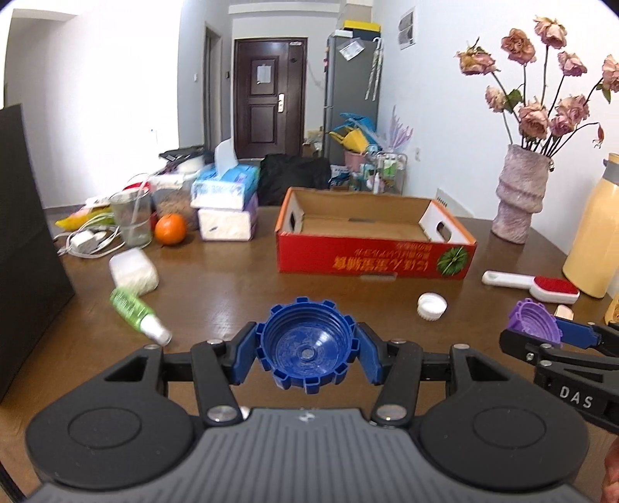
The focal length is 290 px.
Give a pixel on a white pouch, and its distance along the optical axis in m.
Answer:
(132, 266), 0.378 m

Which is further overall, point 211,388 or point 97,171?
point 97,171

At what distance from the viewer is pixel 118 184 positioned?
8.285ft

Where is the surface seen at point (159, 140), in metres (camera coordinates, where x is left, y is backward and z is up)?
(1.427, -2.347, 1.130)

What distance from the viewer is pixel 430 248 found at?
1.385ft

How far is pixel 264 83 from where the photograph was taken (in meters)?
3.993

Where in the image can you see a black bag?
(27, 239)

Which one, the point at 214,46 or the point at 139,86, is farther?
the point at 214,46

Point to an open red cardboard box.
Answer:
[373,262]

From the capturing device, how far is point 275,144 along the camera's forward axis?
177.72 inches

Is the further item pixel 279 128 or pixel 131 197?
pixel 279 128

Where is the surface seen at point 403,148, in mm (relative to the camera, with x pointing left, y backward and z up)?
(-751, -2093, 866)

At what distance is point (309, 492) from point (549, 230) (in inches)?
41.36

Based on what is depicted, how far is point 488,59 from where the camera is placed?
0.332m

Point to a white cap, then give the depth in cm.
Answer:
(431, 306), 36.9 cm

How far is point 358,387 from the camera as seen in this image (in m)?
0.276

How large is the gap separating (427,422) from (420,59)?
2.228m

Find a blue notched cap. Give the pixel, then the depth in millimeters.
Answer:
[306, 344], 147 millimeters

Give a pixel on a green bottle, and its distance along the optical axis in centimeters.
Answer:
(137,316), 31.1 centimeters

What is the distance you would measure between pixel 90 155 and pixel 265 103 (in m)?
2.841

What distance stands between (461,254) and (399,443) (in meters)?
0.445

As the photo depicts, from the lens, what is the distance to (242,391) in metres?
0.266

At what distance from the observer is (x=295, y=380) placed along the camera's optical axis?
123mm
